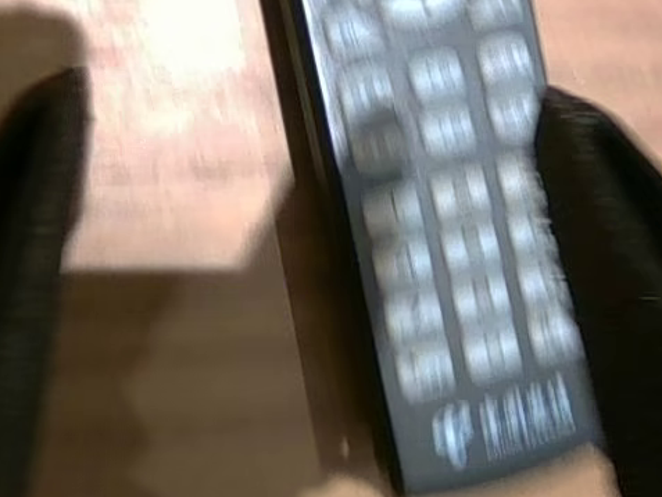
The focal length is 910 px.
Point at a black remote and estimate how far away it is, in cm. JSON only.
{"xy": [419, 27], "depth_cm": 17.7}
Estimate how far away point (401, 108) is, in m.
0.177
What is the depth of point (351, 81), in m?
0.175
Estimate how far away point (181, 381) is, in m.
0.193
